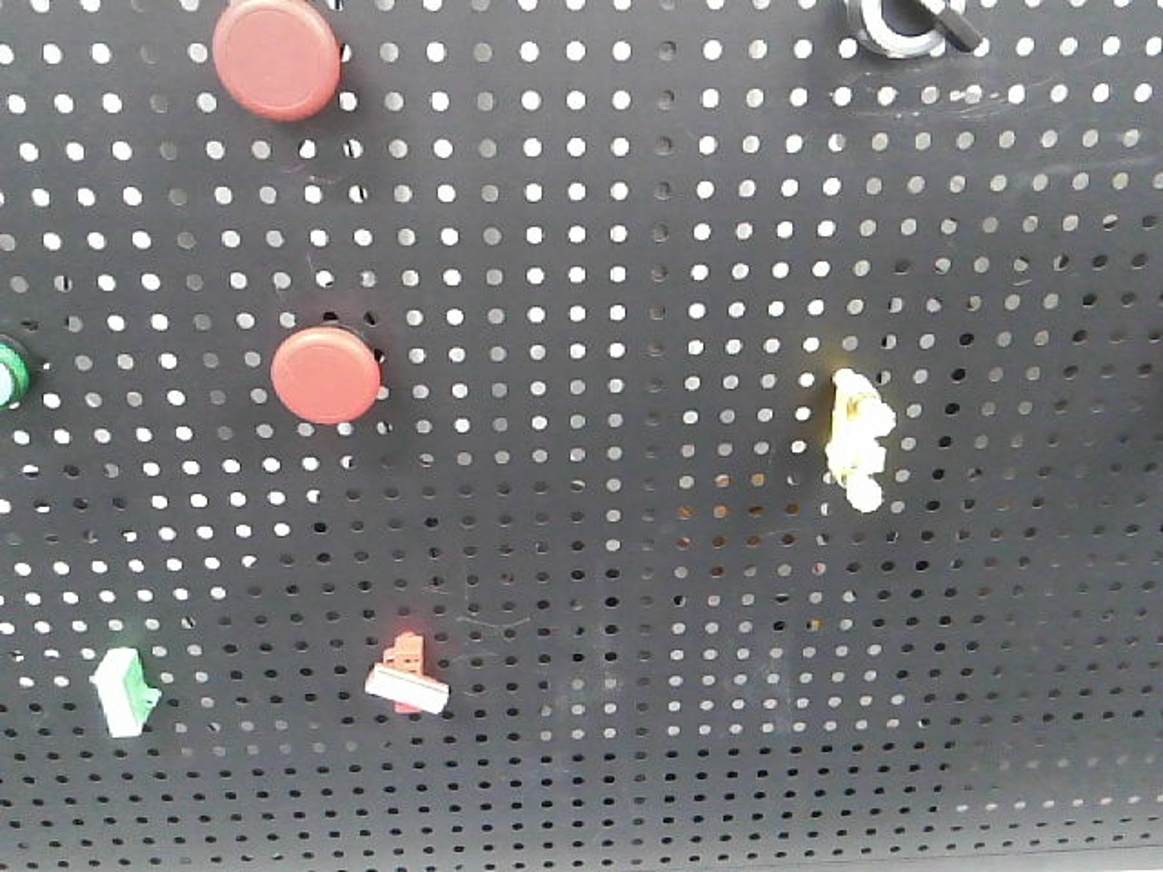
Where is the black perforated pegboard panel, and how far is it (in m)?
(609, 269), 0.342 m
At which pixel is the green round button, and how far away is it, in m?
(15, 367), 0.332 m
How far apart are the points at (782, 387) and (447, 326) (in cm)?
13.8
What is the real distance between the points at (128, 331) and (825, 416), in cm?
28.0
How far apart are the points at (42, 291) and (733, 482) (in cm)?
28.1
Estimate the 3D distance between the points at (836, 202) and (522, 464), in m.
0.163
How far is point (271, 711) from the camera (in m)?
0.430
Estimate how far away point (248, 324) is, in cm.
34.3
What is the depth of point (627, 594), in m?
0.411
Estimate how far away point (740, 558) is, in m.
0.404
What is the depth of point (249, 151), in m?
0.317
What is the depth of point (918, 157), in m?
0.332
